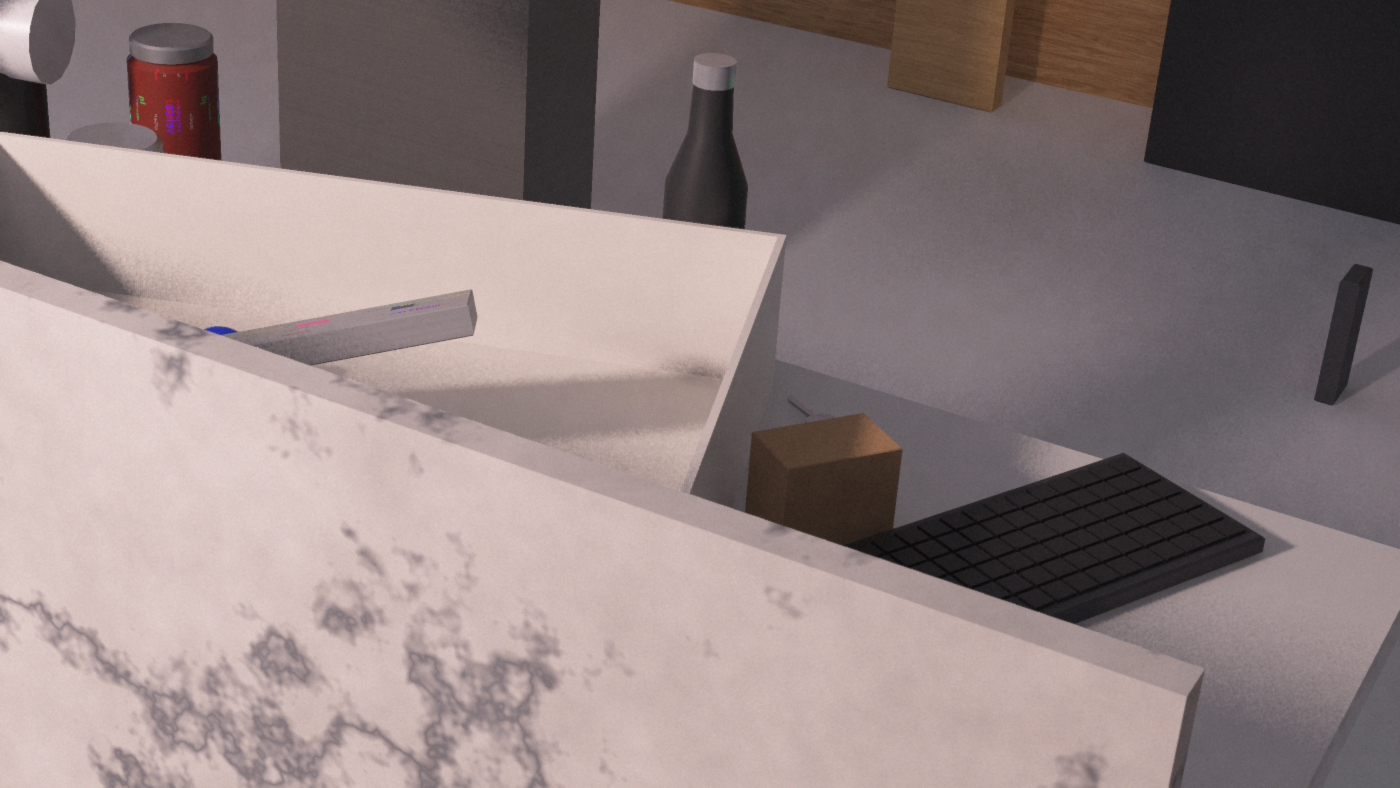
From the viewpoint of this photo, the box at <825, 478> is 1.37m away.
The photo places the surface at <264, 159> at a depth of 4.34m.
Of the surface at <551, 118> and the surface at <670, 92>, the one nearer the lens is the surface at <551, 118>.
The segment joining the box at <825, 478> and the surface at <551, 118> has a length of 1.91m.
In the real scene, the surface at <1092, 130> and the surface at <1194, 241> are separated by 0.60m, point to point.
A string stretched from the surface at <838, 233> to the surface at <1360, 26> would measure 1.11m.
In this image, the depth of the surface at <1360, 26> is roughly 4.31m.
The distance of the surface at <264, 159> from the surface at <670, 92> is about 0.96m.
